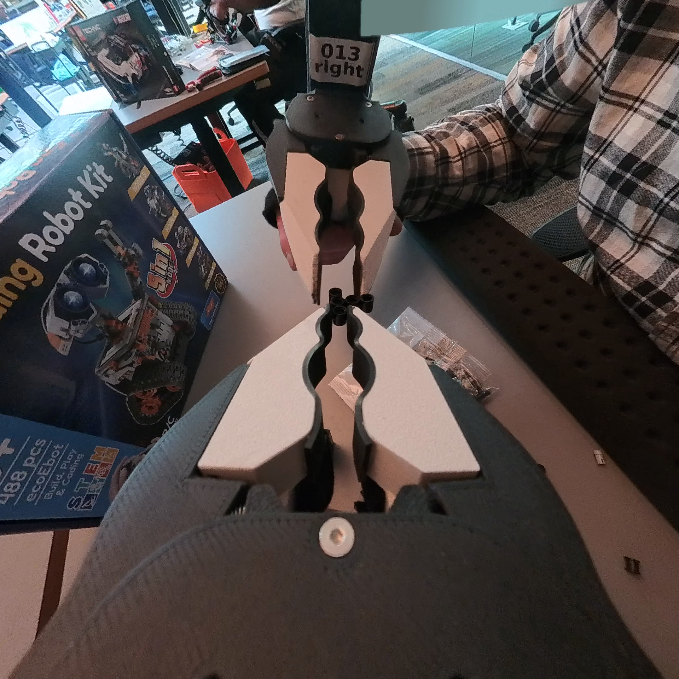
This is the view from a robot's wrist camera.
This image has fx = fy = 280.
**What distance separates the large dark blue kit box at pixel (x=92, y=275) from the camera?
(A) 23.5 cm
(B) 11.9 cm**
A

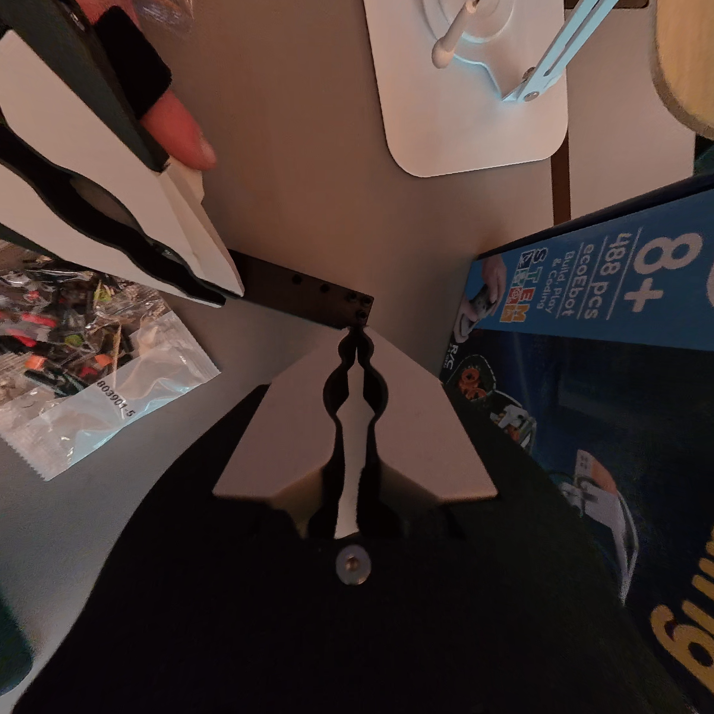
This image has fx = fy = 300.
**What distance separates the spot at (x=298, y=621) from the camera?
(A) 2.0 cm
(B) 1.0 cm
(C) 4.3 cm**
C

